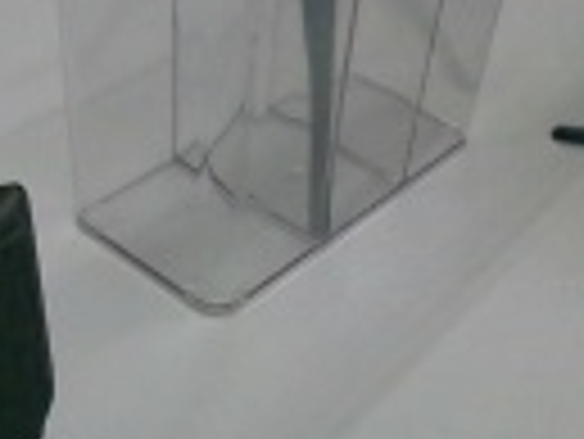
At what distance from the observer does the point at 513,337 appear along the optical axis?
264mm

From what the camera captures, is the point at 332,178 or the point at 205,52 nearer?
the point at 205,52

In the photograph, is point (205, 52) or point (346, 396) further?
point (346, 396)

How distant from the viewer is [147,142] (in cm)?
24.7

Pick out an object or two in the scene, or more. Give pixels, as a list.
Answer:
- clear plastic organiser (296, 79)

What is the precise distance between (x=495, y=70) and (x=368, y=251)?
0.127m

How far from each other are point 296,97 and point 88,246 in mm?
82

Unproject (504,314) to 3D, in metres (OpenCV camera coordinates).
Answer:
(0.060, 0.027, 0.271)

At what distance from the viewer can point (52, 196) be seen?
29.5 centimetres

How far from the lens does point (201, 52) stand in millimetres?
220

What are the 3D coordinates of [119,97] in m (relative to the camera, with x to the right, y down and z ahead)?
(-0.041, -0.029, 0.244)

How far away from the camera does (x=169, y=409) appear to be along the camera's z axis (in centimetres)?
23.5

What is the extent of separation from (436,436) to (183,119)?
97 mm

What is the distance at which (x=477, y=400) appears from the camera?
245 mm

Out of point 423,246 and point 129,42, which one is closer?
point 129,42

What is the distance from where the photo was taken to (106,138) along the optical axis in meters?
0.256

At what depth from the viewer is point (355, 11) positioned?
23.7 cm

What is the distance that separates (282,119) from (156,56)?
0.032m
